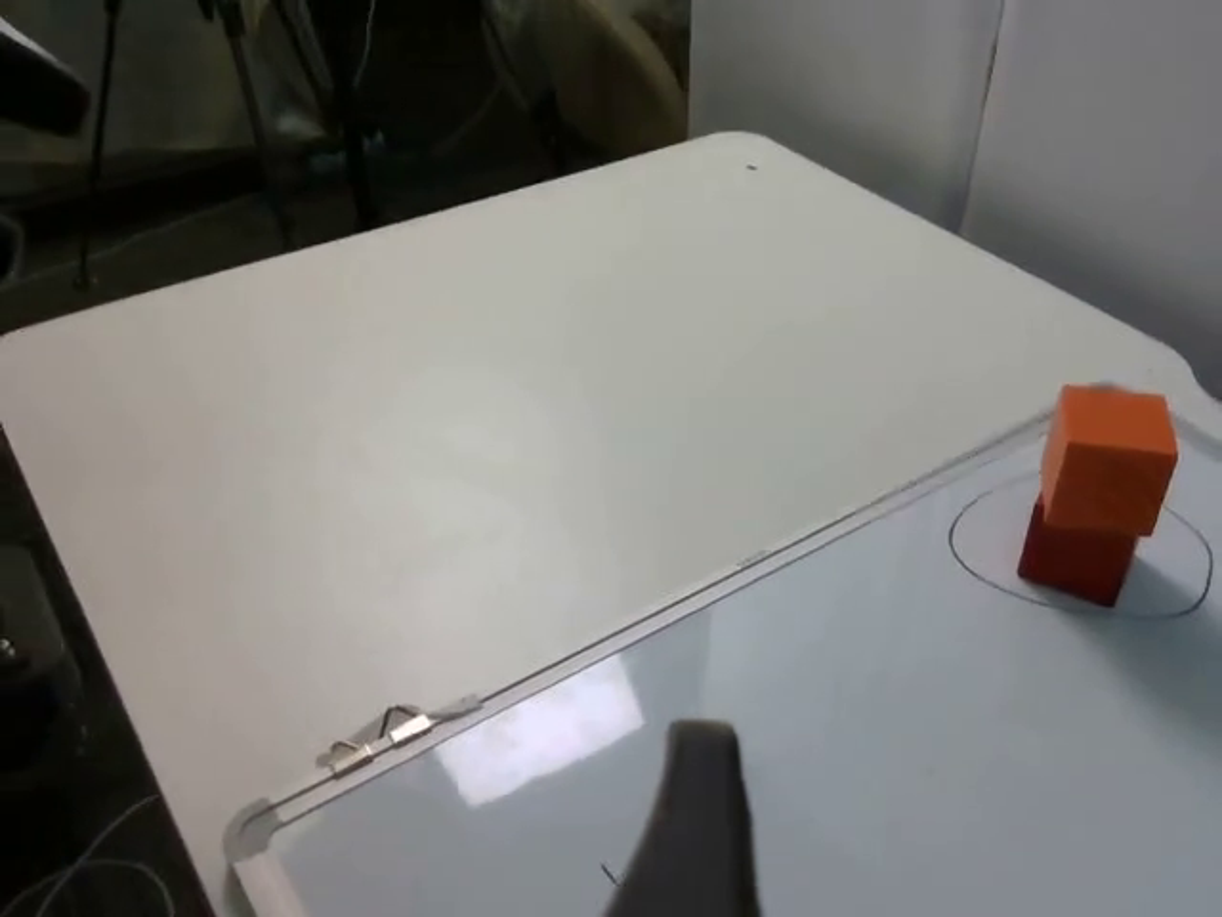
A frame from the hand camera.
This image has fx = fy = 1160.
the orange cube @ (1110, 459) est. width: 6.0 centimeters
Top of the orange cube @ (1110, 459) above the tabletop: 10.8 centimeters
